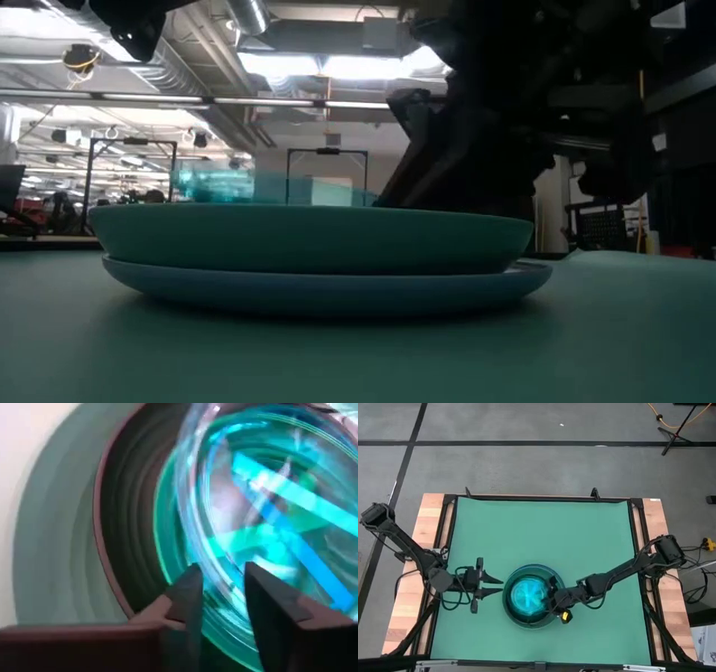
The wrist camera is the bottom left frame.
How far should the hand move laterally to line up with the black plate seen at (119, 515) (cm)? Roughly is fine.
5 centimeters left.
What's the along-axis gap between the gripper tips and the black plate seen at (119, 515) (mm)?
Approximately 23 millimeters.
